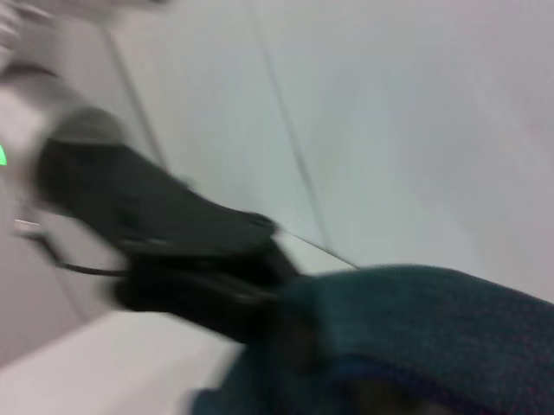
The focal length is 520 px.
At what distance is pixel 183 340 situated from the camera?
2.252 ft

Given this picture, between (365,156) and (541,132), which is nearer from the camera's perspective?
(541,132)

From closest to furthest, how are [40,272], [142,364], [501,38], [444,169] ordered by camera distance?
[501,38]
[444,169]
[142,364]
[40,272]

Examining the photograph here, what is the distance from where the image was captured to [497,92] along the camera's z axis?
14.26 inches

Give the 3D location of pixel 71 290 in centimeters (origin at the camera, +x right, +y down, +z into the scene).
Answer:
(-55.0, 21.1, 137.7)

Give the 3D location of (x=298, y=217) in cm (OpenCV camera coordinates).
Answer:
(2.4, 1.3, 81.1)

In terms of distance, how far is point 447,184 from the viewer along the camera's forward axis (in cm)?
46.1

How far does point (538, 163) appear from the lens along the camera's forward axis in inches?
14.22

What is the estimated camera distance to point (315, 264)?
0.759m

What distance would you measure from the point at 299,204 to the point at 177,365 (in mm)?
287

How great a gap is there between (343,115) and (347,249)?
22.0cm

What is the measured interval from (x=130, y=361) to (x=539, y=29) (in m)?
0.583

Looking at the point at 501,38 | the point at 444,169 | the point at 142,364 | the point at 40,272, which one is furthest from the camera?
the point at 40,272

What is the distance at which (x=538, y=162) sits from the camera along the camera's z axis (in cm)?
36.1

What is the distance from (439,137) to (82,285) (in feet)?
3.886

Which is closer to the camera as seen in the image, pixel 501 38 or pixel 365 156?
pixel 501 38

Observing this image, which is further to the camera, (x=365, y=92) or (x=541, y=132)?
(x=365, y=92)

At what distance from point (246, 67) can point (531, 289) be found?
1.477 feet

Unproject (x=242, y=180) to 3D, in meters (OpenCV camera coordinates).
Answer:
(-0.072, -0.052, 0.946)

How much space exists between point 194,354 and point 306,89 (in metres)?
0.350

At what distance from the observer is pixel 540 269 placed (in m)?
0.410

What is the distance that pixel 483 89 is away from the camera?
0.370 meters

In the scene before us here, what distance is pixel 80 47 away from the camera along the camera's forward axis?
1.259 m
